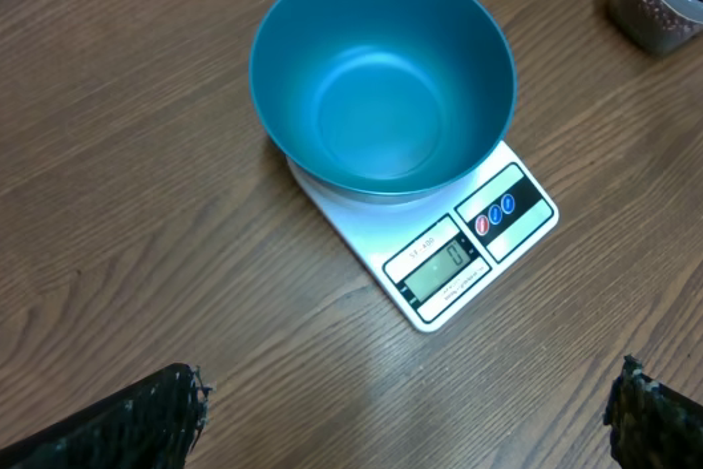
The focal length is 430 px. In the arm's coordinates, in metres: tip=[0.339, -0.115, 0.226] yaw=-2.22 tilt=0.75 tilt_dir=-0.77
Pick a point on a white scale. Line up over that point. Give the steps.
White scale: at (436, 243)
Going straight down, the gripper lands at: (372, 373)
Offset right in the picture ≈ 0.045 m
Offset up in the picture ≈ 0.094 m
Picture right, in the arm's axes = (cos(yaw), sin(yaw)) = (cos(-2.22), sin(-2.22)) = (-0.605, -0.797)
Picture up, in the arm's axes = (-sin(yaw), cos(yaw)) = (0.797, -0.605)
Move = offset right × picture right + offset up × picture up = 0.045 × (-0.605, -0.797) + 0.094 × (0.797, -0.605) = (0.048, -0.093) m
Goal = tip + move = (0.339, -0.115) + (0.048, -0.093) = (0.387, -0.208) m
Distance to move = √(0.048² + (-0.093)²) = 0.105 m
Lined up before moving (within 0.02 m)? 0.105 ≥ 0.02, so no
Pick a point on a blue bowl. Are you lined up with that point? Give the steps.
Blue bowl: at (383, 75)
Going straight down, the gripper lands at: (372, 373)
Offset right in the picture ≈ 0.001 m
Offset up in the picture ≈ 0.223 m
Picture right, in the arm's axes = (cos(yaw), sin(yaw)) = (cos(-2.22), sin(-2.22)) = (-0.605, -0.797)
Picture up, in the arm's axes = (-sin(yaw), cos(yaw)) = (0.797, -0.605)
Move = offset right × picture right + offset up × picture up = 0.001 × (-0.605, -0.797) + 0.223 × (0.797, -0.605) = (0.177, -0.136) m
Goal = tip + move = (0.339, -0.115) + (0.177, -0.136) = (0.516, -0.251) m
Distance to move = √(0.177² + (-0.136)²) = 0.223 m
Lined up (within 0.02 m)? 0.223 ≥ 0.02, so no
